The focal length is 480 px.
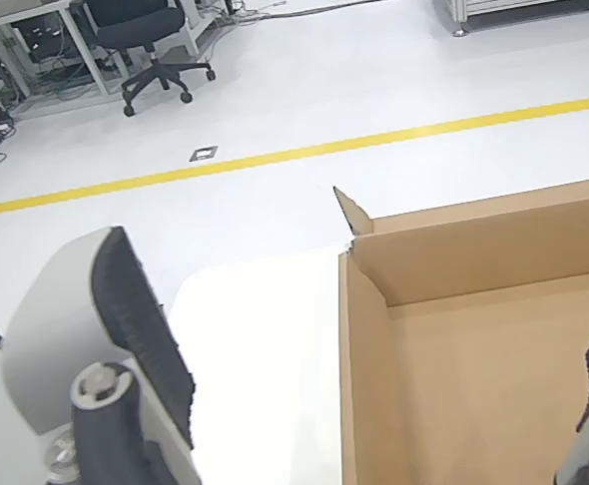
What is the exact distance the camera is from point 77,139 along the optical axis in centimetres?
296.7

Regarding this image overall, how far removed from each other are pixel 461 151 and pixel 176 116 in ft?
5.64

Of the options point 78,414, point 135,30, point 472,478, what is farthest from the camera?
point 135,30

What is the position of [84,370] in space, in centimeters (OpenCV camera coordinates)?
(-3.7, 2.3, 9.0)

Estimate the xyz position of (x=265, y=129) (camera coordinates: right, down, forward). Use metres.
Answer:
(-0.143, -0.566, 2.447)

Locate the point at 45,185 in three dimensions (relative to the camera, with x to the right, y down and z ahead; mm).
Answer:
(-1260, -292, 2615)

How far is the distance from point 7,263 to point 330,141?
56.70 inches

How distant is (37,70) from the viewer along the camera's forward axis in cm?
399.8

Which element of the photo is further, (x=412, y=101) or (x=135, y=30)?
(x=135, y=30)

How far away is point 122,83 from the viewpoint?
349.6 cm

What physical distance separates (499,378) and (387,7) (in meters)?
3.71

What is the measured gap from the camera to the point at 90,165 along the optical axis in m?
2.64

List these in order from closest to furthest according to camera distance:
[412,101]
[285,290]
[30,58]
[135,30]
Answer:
1. [285,290]
2. [412,101]
3. [135,30]
4. [30,58]

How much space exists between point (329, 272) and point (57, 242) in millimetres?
1924

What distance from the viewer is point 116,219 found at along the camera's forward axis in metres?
2.14

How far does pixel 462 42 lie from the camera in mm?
2686

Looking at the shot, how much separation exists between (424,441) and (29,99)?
425.0 cm

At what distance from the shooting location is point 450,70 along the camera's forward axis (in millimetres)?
2453

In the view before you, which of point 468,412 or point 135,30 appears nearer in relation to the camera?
point 468,412

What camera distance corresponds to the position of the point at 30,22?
3.72m

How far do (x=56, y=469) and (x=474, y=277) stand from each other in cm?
35.6

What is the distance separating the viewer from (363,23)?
3338 millimetres

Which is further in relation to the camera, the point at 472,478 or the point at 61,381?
the point at 472,478
